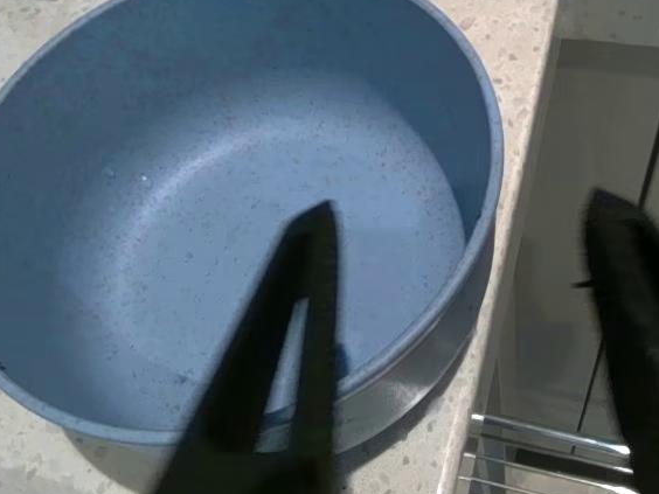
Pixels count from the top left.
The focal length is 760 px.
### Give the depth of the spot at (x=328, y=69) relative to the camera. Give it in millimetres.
The depth is 204 millimetres.

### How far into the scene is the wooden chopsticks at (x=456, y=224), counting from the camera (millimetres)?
I can't see the wooden chopsticks here.

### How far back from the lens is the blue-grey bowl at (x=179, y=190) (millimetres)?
Roughly 218 millimetres.

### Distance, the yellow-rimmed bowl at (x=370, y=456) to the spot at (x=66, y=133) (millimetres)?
I can't find the yellow-rimmed bowl in this picture.

